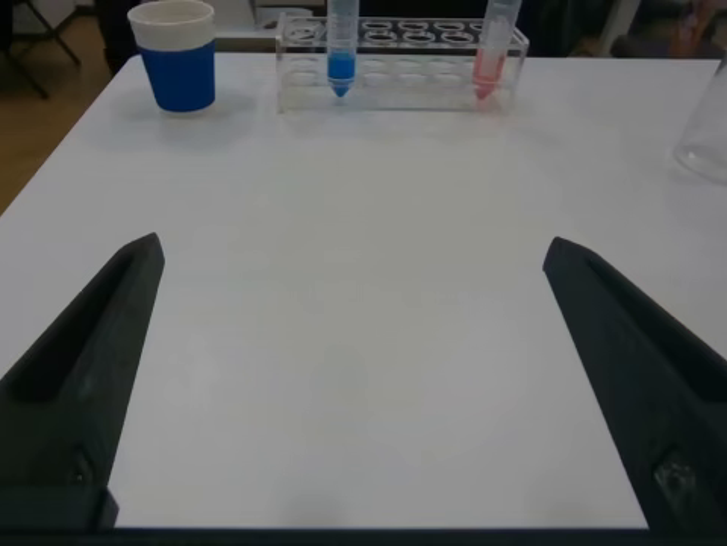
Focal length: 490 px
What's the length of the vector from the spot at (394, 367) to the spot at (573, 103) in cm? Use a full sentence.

The vector from the spot at (394, 367) to the spot at (573, 103) has a length of 41 centimetres.

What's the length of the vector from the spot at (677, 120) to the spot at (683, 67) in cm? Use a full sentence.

The vector from the spot at (677, 120) to the spot at (683, 67) has a length of 16 centimetres.

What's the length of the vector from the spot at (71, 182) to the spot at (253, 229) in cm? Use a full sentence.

The vector from the spot at (71, 182) to the spot at (253, 229) has a length of 17 centimetres.

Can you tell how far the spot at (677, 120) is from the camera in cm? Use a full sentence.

The range from the camera to the spot at (677, 120) is 53 centimetres.

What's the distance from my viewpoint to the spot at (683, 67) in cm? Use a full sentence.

The distance between the lens and the spot at (683, 67) is 64 centimetres.

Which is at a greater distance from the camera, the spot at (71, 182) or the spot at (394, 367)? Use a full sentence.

In this photo, of the spot at (71, 182) and the spot at (394, 367), the more distant one is the spot at (71, 182).

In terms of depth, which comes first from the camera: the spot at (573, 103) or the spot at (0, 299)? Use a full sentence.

The nearer to the camera, of the spot at (573, 103) and the spot at (0, 299), is the spot at (0, 299).

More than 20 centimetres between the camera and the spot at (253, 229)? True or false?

True

